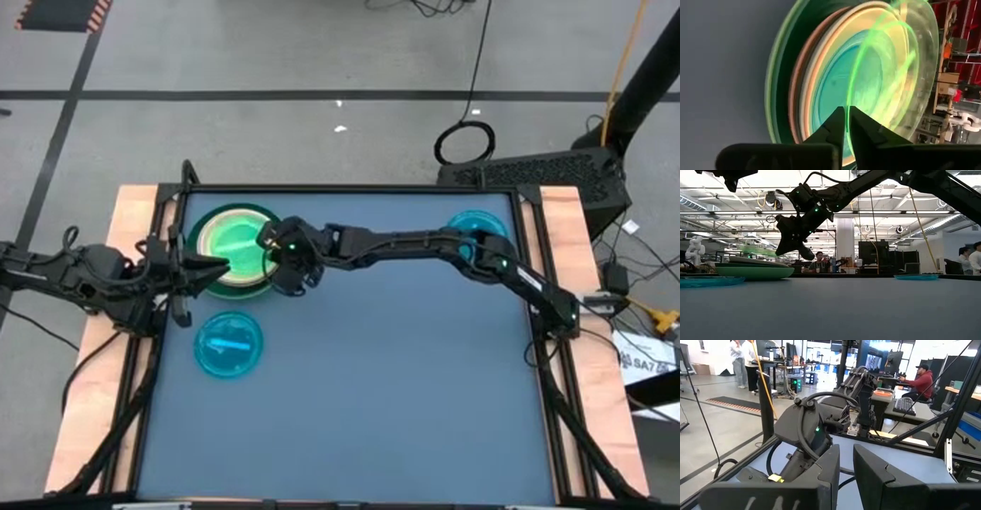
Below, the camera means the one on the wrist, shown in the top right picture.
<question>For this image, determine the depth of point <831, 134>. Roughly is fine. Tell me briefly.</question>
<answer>The distance between the lens and point <831, 134> is 0.07 meters.</answer>
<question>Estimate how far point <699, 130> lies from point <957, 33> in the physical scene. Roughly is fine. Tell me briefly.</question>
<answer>From point <957, 33> to point <699, 130> it is 4.05 meters.</answer>
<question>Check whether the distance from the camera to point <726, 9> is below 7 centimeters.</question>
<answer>No.</answer>
